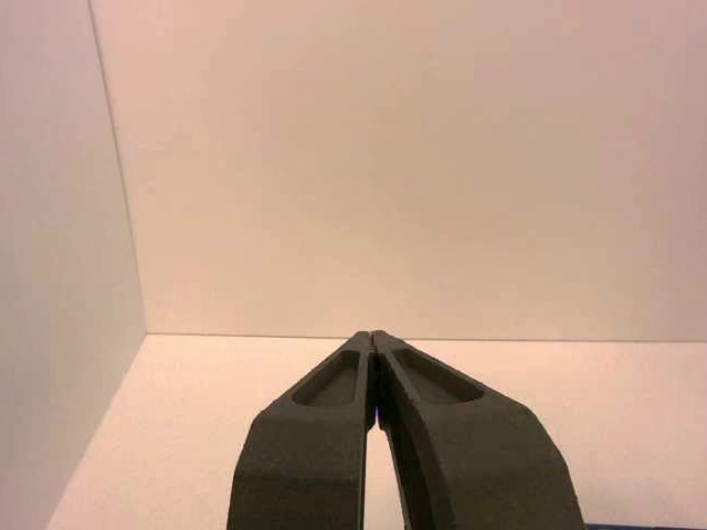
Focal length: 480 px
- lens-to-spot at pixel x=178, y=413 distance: 617mm.
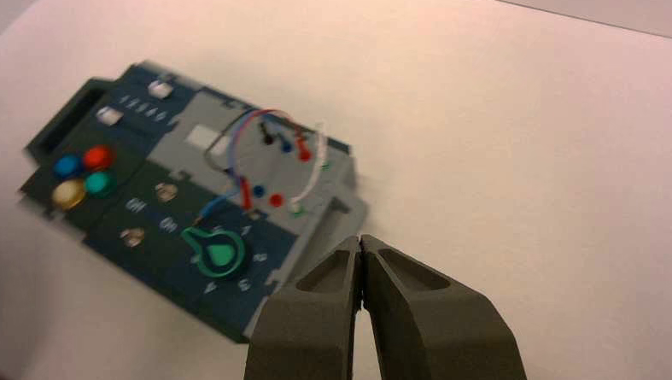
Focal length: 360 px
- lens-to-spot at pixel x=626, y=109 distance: 457mm.
